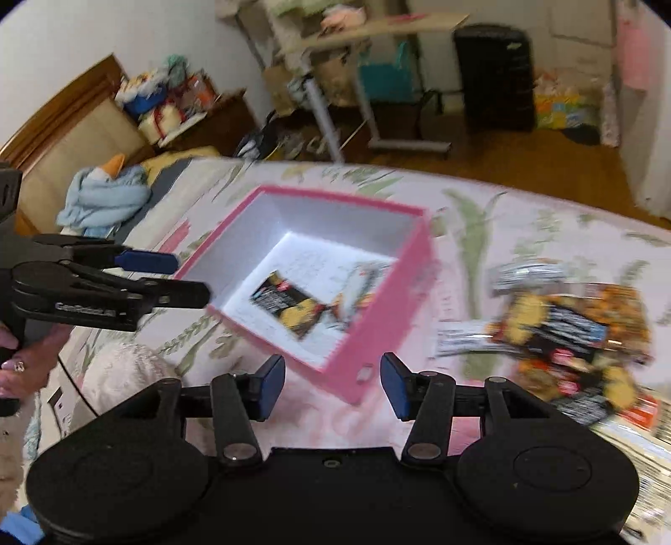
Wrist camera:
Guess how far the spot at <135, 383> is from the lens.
0.311 m

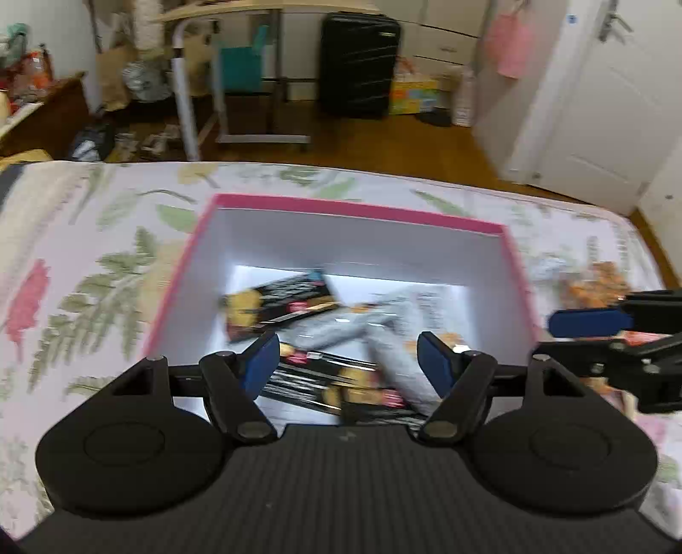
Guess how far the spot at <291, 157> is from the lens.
1.194 m

